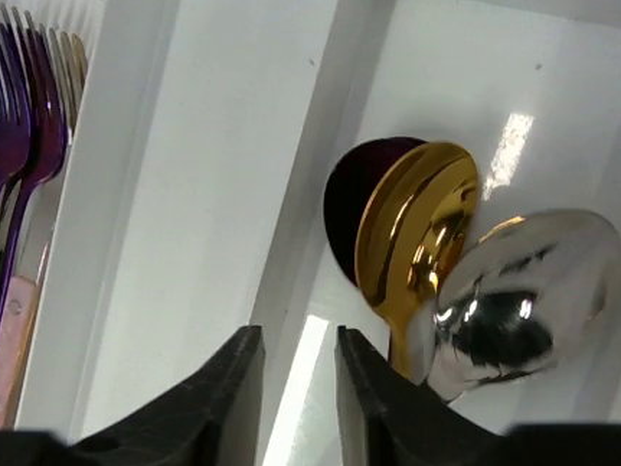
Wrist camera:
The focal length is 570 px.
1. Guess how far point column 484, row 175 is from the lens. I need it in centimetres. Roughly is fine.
18 centimetres.
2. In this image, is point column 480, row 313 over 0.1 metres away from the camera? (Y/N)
Y.
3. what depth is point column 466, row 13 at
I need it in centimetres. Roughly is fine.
18 centimetres.
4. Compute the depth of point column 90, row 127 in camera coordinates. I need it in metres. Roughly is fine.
0.20 metres.
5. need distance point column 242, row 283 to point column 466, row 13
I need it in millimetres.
117 millimetres.
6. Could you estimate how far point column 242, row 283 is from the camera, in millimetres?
209 millimetres.
